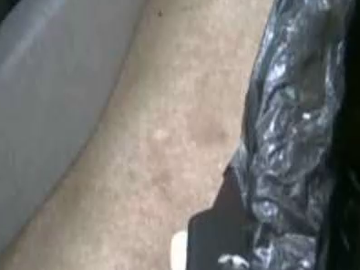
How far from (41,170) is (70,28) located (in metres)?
0.139

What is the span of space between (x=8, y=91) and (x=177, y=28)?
1.093ft

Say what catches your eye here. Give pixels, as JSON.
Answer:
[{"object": "black bag liner", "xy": [296, 175]}]

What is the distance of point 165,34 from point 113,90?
0.121 meters

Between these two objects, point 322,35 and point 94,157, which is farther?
point 94,157

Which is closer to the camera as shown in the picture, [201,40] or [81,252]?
[81,252]

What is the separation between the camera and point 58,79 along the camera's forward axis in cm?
56.2

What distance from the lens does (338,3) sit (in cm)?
11.7

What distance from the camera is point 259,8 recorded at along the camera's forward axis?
2.463 ft

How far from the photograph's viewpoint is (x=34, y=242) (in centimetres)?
55.7

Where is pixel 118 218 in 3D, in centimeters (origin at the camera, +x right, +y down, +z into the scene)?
(-7.7, 7.9, 55.7)

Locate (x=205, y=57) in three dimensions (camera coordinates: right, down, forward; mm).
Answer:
(40, -88, 702)

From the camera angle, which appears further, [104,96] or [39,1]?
[104,96]

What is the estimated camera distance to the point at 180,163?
58.8 centimetres

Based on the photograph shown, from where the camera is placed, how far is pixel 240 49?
0.697 metres

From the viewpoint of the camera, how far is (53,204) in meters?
0.588

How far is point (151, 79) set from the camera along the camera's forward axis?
0.697m

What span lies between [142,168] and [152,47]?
20.1 cm
